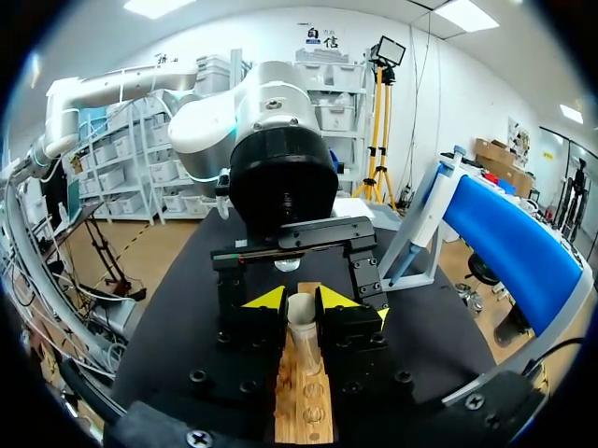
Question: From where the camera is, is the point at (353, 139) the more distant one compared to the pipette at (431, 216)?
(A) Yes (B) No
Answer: A

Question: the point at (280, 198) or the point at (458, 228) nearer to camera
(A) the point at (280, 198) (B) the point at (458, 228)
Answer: A

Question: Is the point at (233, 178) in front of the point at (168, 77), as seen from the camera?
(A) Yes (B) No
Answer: A

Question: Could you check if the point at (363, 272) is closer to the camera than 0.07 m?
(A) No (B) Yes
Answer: A

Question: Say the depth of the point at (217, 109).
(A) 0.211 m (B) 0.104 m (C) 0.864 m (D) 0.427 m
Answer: A

